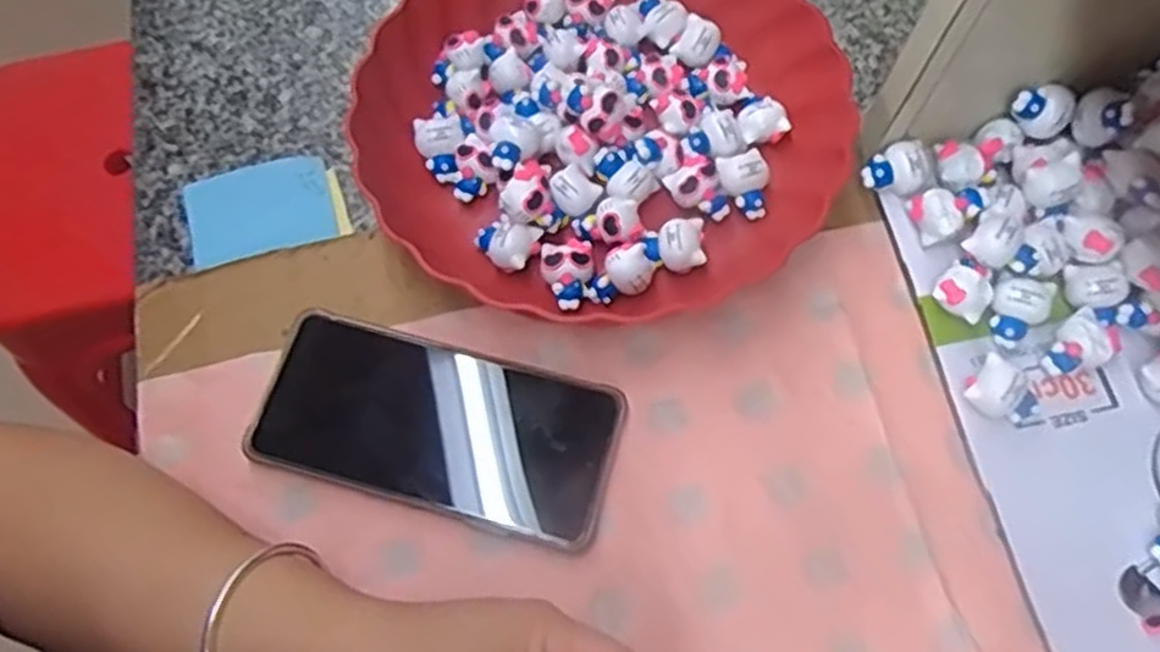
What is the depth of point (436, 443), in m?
0.40
